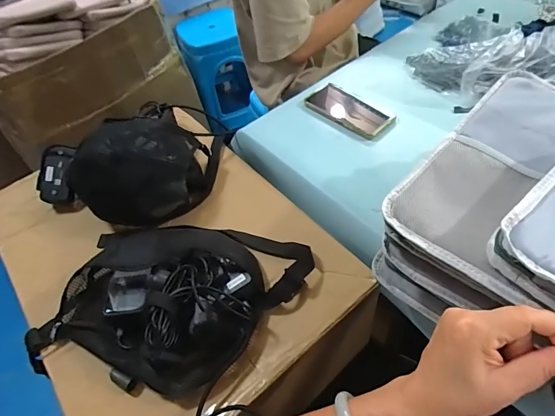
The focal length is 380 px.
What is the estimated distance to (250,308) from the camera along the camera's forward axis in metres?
0.496

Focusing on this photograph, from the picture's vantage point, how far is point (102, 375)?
0.475 m

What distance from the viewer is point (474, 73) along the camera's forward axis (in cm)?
63.0

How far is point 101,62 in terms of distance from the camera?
119.3cm

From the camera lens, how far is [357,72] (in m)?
0.753

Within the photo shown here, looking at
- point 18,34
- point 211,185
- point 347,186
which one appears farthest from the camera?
point 18,34

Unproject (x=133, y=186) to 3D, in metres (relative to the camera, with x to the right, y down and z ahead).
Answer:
(-0.214, -0.033, 0.579)

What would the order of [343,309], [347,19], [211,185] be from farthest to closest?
[347,19] → [211,185] → [343,309]

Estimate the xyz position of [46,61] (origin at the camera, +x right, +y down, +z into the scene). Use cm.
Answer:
(-62.5, -39.8, 106.6)

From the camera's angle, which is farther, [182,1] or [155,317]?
[182,1]

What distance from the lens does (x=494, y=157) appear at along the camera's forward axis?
38.9 centimetres

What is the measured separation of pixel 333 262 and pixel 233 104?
1.730 meters

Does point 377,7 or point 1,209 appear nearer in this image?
point 1,209

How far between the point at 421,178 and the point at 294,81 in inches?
25.98

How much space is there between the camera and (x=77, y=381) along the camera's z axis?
1.572ft

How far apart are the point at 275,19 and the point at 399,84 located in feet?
0.909

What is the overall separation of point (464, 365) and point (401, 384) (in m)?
0.062

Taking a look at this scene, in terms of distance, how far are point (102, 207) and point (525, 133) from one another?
2.028 ft

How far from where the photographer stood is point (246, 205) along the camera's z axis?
25.20 inches

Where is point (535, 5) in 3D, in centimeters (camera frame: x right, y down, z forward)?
(60.9, -47.7, 84.7)

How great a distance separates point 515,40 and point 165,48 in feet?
3.537

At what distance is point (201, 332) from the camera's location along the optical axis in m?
0.476

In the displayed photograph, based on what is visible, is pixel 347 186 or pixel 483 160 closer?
pixel 483 160
